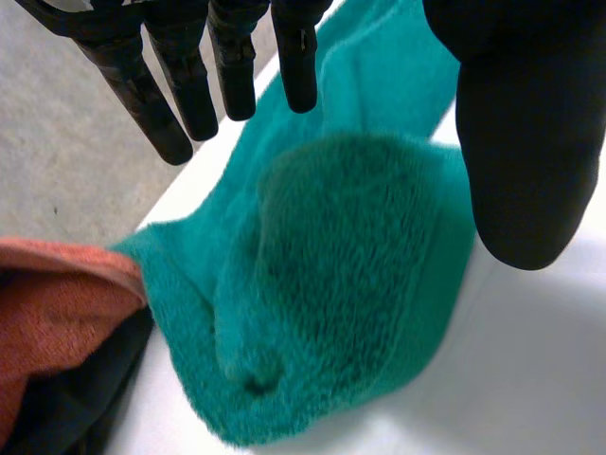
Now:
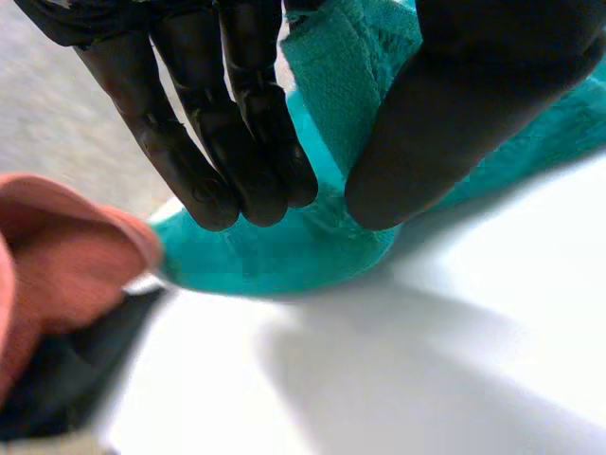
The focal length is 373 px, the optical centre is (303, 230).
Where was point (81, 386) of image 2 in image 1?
[83, 431]
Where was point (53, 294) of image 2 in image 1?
[32, 349]
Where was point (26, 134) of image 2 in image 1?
[2, 140]
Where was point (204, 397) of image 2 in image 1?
[207, 444]
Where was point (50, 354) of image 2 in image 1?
[43, 406]
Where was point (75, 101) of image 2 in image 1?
[48, 97]
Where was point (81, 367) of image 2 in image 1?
[80, 412]
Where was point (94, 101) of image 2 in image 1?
[68, 95]
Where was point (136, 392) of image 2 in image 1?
[141, 432]
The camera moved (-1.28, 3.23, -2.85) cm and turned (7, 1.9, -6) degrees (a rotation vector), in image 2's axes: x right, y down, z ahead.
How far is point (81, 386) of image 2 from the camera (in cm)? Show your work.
Match in image 1: (83, 431)
Lens distortion: small
Without the rotation = (83, 431) rotated by (-7, -1.9, 6) degrees = (24, 472)
Parallax in y = 472 - 386 = 86 px
Pixels from centre = 472 - 230 = 242 px
Depth = (focal length · move down - pixels from centre · move ahead) / parallax = (373 · 3.23 - 242 · (-2.85)) / 86 = (1204.79 - (-689.7)) / 86 = 1894.49 / 86 = 22.0 cm
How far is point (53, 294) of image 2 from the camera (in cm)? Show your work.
Match in image 1: (32, 349)
Lens distortion: small
Without the rotation = (32, 349) rotated by (-7, -1.9, 6) degrees = (-14, 373)
Parallax in y = 373 - 294 = 79 px
Pixels from centre = 373 - 230 = 143 px
Depth = (focal length · move down - pixels from centre · move ahead) / parallax = (373 · 3.23 - 143 · (-2.85)) / 79 = (1204.79 - (-407.55)) / 79 = 1612.34 / 79 = 20.4 cm
